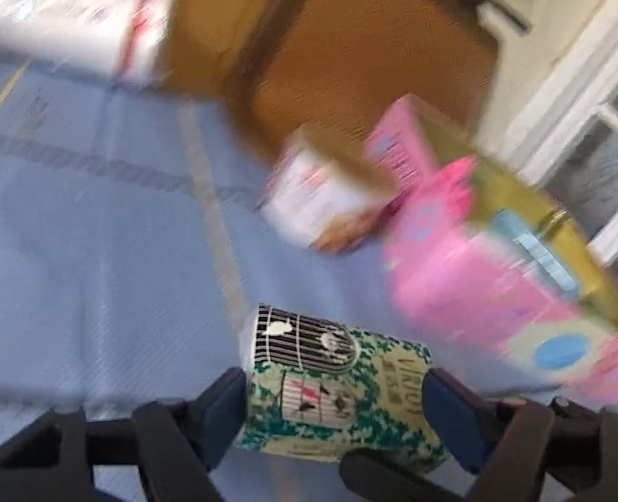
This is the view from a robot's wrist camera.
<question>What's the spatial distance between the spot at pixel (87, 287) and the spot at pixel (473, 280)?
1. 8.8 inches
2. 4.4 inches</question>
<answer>1. 8.8 inches</answer>
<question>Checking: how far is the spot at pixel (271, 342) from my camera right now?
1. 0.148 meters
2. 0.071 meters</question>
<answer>1. 0.148 meters</answer>
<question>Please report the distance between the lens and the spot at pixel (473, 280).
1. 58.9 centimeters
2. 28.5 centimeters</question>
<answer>2. 28.5 centimeters</answer>
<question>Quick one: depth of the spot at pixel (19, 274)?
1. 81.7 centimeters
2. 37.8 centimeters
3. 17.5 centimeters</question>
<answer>3. 17.5 centimeters</answer>
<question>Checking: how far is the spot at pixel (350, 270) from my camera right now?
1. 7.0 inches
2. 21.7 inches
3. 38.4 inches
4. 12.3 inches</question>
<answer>4. 12.3 inches</answer>
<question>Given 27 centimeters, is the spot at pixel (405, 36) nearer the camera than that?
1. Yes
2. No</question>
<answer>2. No</answer>
